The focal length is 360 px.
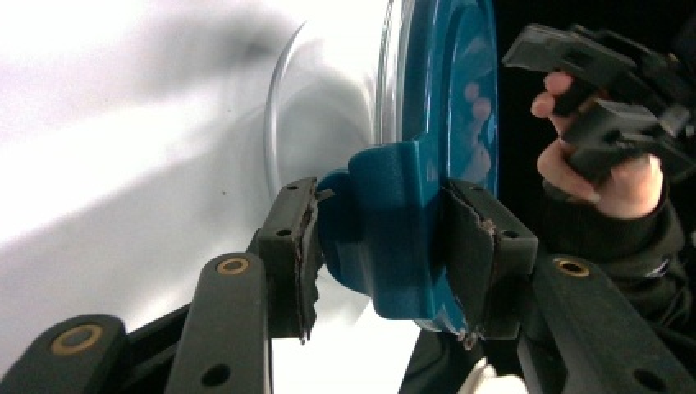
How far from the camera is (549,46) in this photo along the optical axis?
8.43 inches

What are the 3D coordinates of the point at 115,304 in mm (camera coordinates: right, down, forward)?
(-69, 32, 105)

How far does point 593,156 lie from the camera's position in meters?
0.252

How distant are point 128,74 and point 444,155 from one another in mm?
111

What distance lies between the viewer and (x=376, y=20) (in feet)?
0.937

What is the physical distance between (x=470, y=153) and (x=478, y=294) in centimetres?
10.4

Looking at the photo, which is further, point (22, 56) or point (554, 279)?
point (22, 56)

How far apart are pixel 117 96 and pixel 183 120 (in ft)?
0.075

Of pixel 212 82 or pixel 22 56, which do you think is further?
pixel 212 82

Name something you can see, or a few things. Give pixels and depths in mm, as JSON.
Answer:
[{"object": "round blue lid", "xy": [427, 164], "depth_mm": 93}]

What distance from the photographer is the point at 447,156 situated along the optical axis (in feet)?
0.343

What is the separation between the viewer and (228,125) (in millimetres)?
152

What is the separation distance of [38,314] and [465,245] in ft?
0.362

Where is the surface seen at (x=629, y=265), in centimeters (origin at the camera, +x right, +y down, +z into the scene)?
(24.1, 5.8, 30.2)

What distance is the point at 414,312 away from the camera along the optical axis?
0.331 feet

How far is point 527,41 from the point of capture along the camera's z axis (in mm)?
208

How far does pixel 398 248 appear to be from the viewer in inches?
3.78

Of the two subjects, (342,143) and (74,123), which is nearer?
(74,123)
